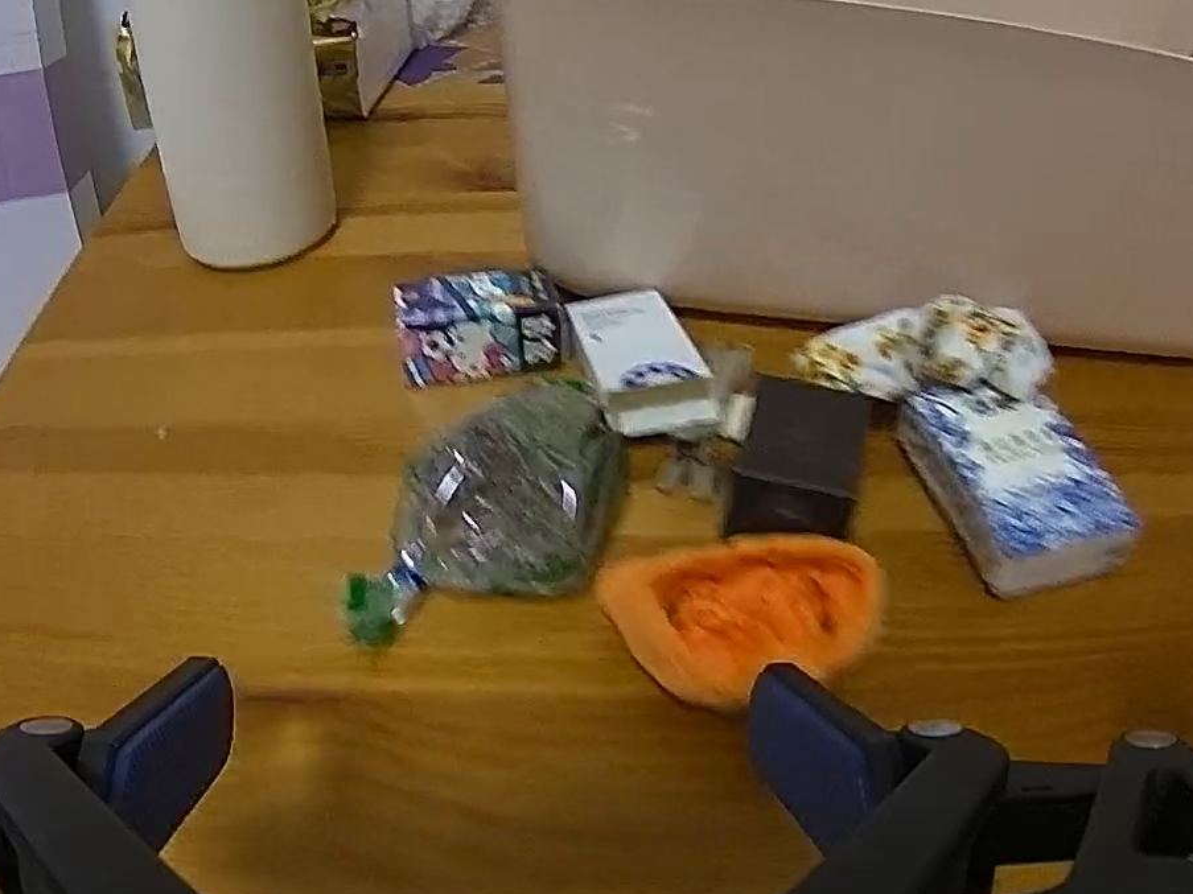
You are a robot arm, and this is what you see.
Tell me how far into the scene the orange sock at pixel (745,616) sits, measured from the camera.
20.9 cm
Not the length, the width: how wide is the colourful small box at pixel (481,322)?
3.4 cm
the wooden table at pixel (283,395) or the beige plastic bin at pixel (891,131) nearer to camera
The beige plastic bin
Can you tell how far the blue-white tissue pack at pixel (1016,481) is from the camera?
23.2 cm
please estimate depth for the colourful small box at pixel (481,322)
29.0 cm
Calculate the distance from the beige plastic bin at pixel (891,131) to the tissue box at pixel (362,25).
28.3 cm
